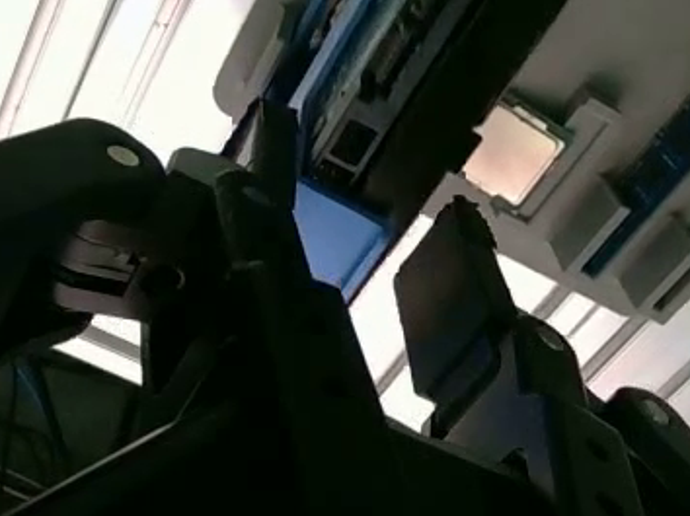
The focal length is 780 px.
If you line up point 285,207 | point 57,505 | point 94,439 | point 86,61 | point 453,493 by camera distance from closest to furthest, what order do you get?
point 57,505 → point 453,493 → point 285,207 → point 86,61 → point 94,439

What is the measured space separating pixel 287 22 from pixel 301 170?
145mm

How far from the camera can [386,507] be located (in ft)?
0.23

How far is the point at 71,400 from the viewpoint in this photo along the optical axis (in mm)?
1426

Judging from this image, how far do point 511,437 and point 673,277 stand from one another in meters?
0.23

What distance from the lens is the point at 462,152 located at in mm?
139

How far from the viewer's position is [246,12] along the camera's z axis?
27.8cm

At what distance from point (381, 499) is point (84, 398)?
1.46 m

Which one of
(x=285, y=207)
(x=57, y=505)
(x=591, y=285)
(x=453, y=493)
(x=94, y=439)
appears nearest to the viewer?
(x=57, y=505)

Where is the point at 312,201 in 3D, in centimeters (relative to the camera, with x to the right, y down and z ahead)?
(-0.6, -1.0, 13.9)

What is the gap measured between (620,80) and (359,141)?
0.598 ft

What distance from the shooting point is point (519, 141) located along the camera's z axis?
28.8cm

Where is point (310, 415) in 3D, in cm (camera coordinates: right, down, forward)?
(-0.3, 1.5, 7.7)

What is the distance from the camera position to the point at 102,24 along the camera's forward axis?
0.921ft

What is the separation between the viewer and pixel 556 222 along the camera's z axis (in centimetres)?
31.3

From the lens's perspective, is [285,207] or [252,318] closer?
[252,318]

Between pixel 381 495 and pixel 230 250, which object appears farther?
pixel 230 250

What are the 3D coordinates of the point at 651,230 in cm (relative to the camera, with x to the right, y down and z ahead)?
(12.4, -1.1, 31.8)

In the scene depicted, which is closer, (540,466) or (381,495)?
(381,495)

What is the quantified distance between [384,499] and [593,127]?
9.52 inches

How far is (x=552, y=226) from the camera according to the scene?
0.32 m

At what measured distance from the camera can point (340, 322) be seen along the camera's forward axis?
9.1 centimetres

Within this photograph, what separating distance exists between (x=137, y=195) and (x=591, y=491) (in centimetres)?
6.6
